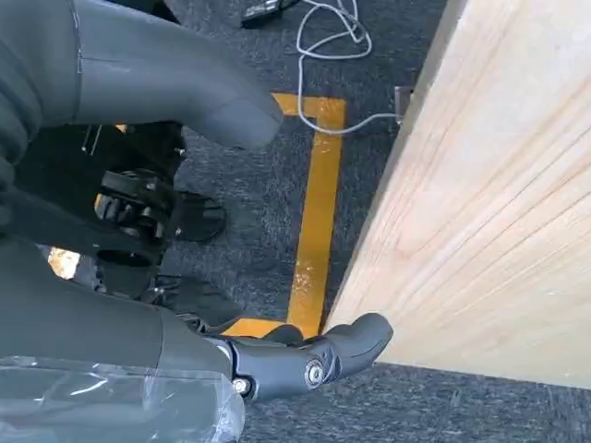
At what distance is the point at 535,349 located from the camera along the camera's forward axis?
1.564 ft

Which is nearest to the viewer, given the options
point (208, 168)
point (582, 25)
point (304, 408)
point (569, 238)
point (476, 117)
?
point (582, 25)

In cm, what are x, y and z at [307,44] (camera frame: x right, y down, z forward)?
(3.0, -48.2, 109.1)

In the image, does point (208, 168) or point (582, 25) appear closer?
point (582, 25)

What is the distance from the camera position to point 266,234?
2.743 ft

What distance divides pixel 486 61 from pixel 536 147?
0.168 ft

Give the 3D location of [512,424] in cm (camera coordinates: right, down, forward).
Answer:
(37.2, 34.9, 68.8)

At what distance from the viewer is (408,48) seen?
1105mm

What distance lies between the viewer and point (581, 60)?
0.391 ft

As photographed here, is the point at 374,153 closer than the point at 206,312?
No

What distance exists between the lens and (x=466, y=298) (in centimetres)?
33.3

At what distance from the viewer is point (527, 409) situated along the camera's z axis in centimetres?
69.9

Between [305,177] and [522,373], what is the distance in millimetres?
550

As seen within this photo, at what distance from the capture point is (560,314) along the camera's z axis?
341mm

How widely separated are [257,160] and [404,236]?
27.90 inches

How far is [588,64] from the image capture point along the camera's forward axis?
0.120m

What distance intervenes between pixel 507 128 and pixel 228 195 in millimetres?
760

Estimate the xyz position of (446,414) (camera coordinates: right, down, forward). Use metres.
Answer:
(0.261, 0.335, 0.691)

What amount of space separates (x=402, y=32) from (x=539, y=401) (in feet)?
3.147

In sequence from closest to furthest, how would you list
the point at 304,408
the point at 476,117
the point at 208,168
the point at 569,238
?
the point at 476,117 → the point at 569,238 → the point at 304,408 → the point at 208,168

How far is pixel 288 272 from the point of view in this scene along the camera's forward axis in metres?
0.801

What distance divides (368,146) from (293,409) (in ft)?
1.948

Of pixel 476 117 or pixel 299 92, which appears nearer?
pixel 476 117
